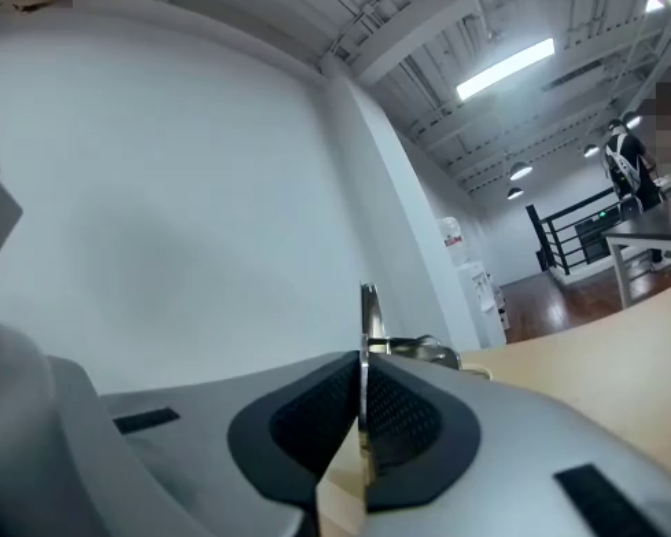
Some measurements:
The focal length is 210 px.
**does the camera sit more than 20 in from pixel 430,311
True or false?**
true

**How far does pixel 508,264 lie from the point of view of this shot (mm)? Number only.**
3044

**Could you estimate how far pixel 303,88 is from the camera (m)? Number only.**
1.088

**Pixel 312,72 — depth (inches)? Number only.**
41.0

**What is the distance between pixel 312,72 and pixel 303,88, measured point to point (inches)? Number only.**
5.3

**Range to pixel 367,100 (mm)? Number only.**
1158

